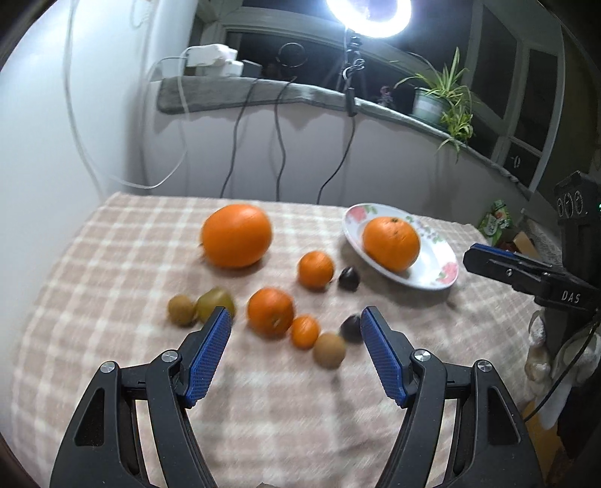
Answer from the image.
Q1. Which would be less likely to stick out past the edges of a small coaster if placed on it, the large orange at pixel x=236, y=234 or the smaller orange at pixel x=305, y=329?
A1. the smaller orange

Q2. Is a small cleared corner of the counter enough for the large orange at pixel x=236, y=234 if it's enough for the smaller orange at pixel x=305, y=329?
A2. no

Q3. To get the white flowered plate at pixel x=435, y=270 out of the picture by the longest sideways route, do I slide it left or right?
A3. left

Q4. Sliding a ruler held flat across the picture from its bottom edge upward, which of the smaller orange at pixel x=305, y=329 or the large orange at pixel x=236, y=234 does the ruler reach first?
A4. the smaller orange

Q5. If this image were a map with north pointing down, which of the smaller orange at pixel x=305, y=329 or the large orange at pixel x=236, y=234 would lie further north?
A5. the smaller orange

